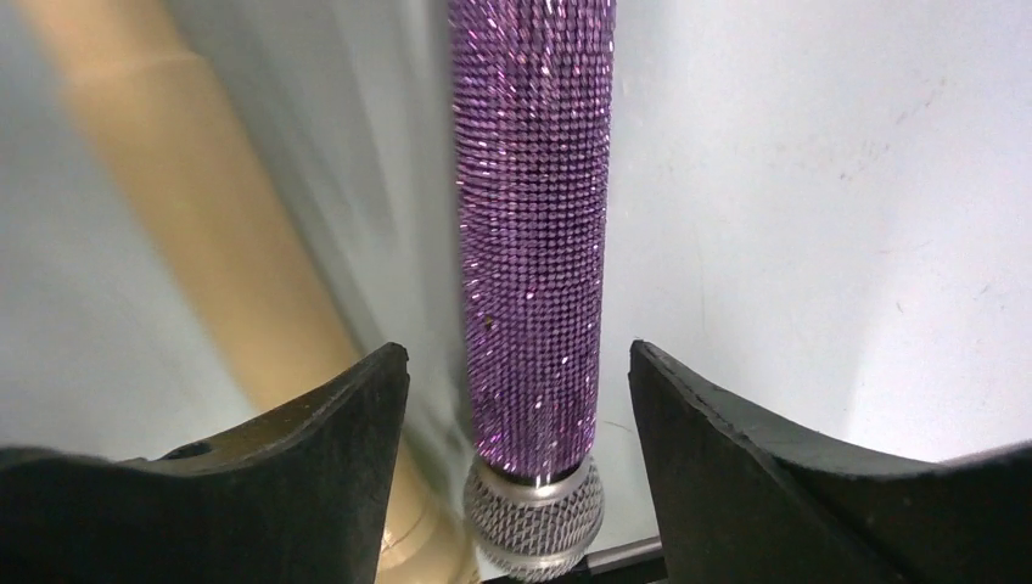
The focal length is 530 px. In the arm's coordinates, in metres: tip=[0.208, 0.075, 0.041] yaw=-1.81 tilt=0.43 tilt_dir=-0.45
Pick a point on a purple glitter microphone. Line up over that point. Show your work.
Purple glitter microphone: pixel (533, 183)
Where the gripper would land: (518, 354)
Gap right in the image ~ 0.003 m
Gap up in the image ~ 0.051 m
Image right, in the arm's axes = (cos(yaw), sin(yaw)) = (cos(-1.81), sin(-1.81)) = (-0.237, -0.972)
Image up, in the arm's axes = (-sin(yaw), cos(yaw)) = (0.972, -0.237)
Move = gap right * image right + gap up * image up = 0.003 * (-0.237, -0.972) + 0.051 * (0.972, -0.237) = (0.049, -0.015) m
Goal = tip + move = (0.208, 0.075) + (0.049, -0.015) = (0.257, 0.060) m
Length of the move = sqrt(0.049**2 + (-0.015)**2) = 0.051 m
Lined up already (within 0.02 m)? 0.051 >= 0.02, so no
